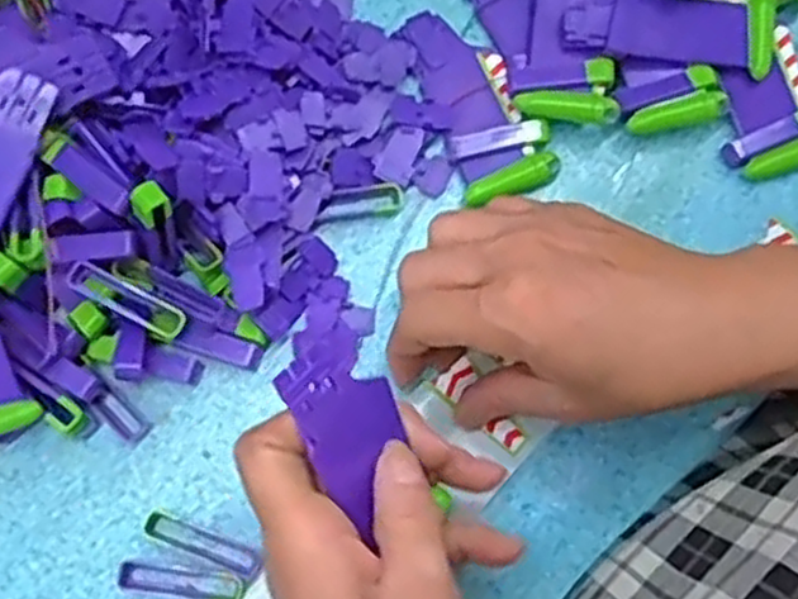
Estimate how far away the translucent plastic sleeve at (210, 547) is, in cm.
36.2
